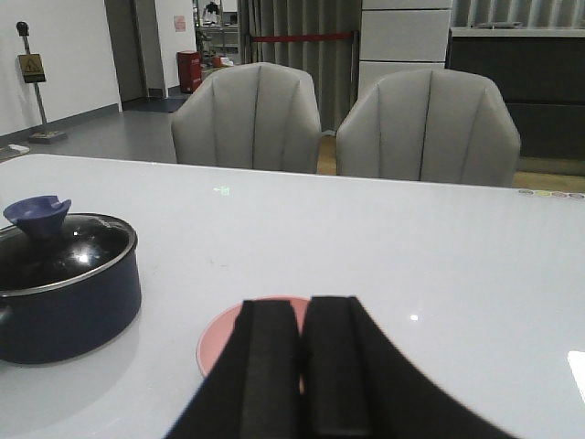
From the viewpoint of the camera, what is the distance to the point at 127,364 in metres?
0.448

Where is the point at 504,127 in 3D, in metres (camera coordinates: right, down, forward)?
(0.554, -0.210, 1.173)

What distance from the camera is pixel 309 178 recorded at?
0.936 meters

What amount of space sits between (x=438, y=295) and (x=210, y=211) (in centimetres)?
41.4

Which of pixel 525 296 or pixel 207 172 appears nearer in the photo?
pixel 525 296

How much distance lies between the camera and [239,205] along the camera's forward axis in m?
0.816

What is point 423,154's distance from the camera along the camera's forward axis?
52.45 inches

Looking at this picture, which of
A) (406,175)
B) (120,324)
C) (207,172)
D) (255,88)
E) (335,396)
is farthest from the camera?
(255,88)

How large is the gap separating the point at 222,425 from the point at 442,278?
556 millimetres

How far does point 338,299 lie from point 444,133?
1274mm

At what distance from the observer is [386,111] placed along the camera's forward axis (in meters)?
1.319

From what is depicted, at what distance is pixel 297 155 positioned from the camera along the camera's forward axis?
1.377m

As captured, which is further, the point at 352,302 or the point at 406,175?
the point at 406,175

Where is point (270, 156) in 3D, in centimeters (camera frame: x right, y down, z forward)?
(-6.4, -17.0, 146.7)

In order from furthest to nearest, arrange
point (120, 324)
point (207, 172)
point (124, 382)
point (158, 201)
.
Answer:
1. point (207, 172)
2. point (158, 201)
3. point (120, 324)
4. point (124, 382)

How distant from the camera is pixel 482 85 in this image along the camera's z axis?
1.252 m

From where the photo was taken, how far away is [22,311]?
416mm

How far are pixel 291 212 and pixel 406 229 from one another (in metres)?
0.196

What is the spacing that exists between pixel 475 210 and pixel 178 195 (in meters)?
0.542

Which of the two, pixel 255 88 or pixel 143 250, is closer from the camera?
pixel 143 250

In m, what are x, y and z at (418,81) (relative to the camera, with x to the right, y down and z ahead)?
(0.373, -0.369, 1.315)

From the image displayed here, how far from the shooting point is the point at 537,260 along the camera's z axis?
24.53 inches

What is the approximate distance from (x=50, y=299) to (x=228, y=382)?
0.399 m
